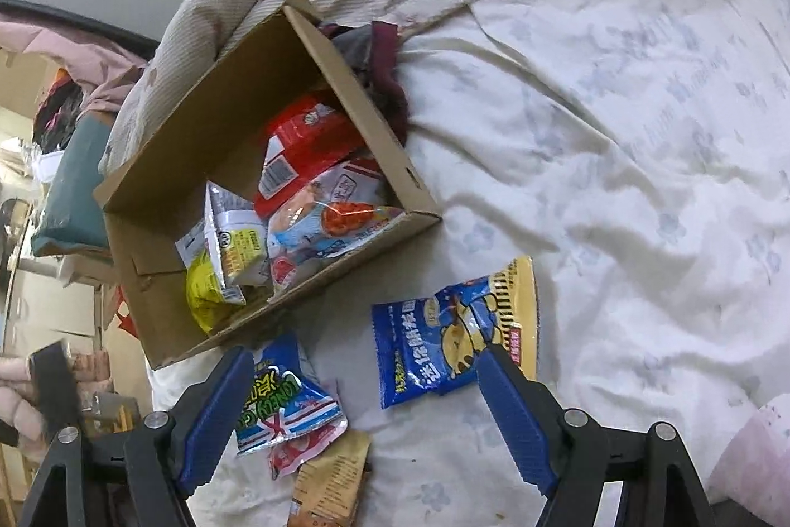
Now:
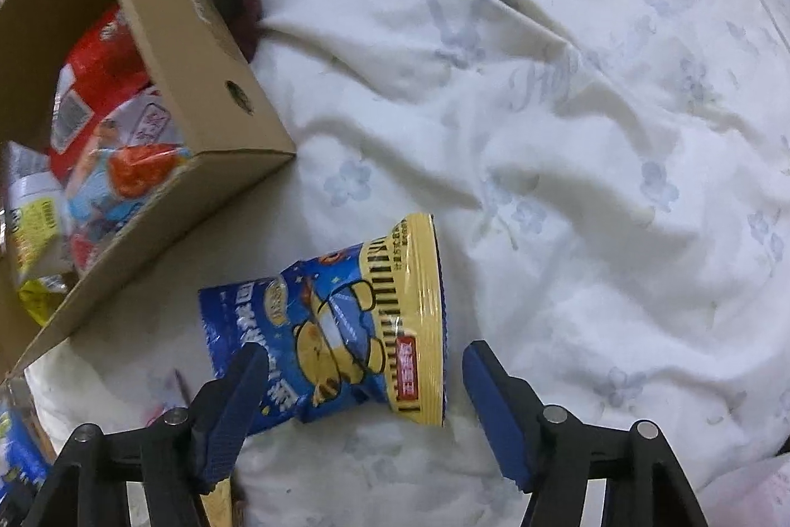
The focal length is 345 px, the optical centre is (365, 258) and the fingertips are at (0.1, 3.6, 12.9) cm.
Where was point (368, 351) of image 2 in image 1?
[493, 335]
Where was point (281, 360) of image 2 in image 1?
[431, 349]
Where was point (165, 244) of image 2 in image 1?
[343, 273]
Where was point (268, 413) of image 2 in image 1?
[404, 390]
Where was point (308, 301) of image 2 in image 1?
[454, 309]
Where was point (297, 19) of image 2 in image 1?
[438, 122]
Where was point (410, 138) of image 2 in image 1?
[517, 209]
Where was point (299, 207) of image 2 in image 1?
[446, 253]
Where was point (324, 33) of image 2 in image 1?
[459, 134]
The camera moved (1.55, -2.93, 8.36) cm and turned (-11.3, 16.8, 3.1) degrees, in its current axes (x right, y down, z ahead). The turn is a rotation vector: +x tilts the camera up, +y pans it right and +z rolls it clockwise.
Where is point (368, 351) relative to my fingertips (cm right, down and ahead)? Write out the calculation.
Match in image 1: (493, 335)
Lens distortion: small
With the camera's turn undone = (493, 335) rotated by (11.3, -16.8, -3.1) degrees = (387, 259)
Shift in y = 259 − 351 = -92 px
Pixels from centre = 259 − 258 = 1 px
Depth = (focal length × move down − pixels from centre × move ahead) ÷ shift = (345 × (-2.93) − 1 × 8.36) ÷ (-92) = (-1010.85 − 8.36) ÷ (-92) = -1019.21 ÷ (-92) = 11.1 cm
Right of the camera = (x − centre x) × depth ÷ focal length = (368 − 365) × 11.1 ÷ 345 = 0.1 cm
Down from the camera = (y − centre y) × depth ÷ focal length = (351 − 258) × 11.1 ÷ 345 = 3.0 cm
Offset = (right, down, depth) − fingertips = (0.1, 3.0, 11.1) − (0.1, 3.6, 12.9) = (0.0, -0.6, -1.8) cm
Would the fingertips close on that exact spot? maybe
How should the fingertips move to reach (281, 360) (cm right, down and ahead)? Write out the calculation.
Match in image 1: (431, 349)
Lens distortion: small
With the camera's turn undone = (431, 349) rotated by (11.3, -16.8, -3.1) degrees = (331, 277)
Shift in y = 277 − 360 = -83 px
Pixels from centre = 277 − 258 = 19 px
Depth = (focal length × move down − pixels from centre × move ahead) ÷ shift = (345 × (-2.93) − 19 × 8.36) ÷ (-83) = (-1010.85 − 158.84) ÷ (-83) = -1169.69 ÷ (-83) = 14.1 cm
Right of the camera ≈ -3.6 cm
Down from the camera ≈ 4.4 cm
Offset = (right, down, depth) − fingertips = (-3.6, 4.4, 14.1) − (0.1, 3.6, 12.9) = (-3.7, 0.8, 1.2) cm
Would the fingertips close on that exact spot? maybe
